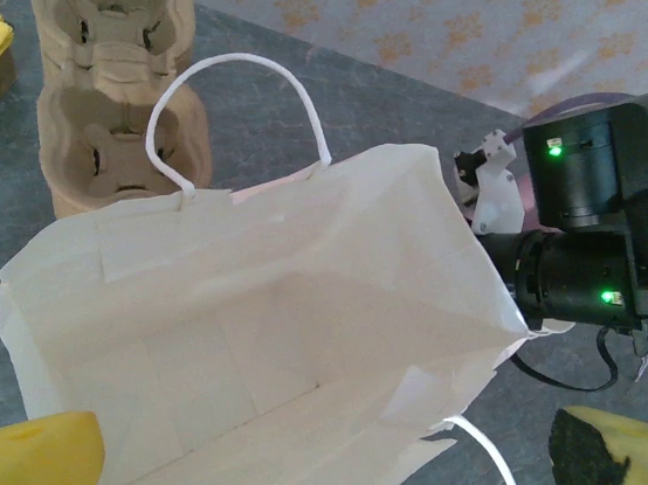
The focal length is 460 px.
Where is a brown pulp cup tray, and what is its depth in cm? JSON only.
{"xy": [129, 27], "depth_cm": 37.0}
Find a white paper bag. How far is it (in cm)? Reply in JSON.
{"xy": [264, 345], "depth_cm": 44.5}
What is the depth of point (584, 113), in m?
0.226
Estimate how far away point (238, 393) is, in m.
0.421
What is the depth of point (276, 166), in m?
0.529
